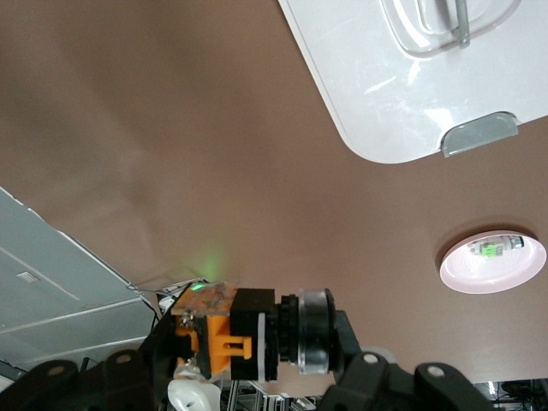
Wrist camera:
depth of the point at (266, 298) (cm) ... 13.9
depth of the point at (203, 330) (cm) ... 12.7
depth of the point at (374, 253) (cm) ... 66.3
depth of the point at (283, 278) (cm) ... 74.6
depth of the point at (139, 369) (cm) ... 10.6
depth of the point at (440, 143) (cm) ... 32.3
